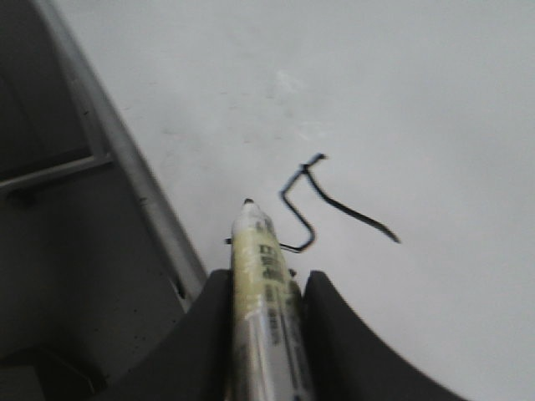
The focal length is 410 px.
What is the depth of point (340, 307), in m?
0.089
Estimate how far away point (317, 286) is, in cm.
9.9
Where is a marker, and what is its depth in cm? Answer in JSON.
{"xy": [270, 362], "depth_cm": 7.5}
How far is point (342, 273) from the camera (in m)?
0.226
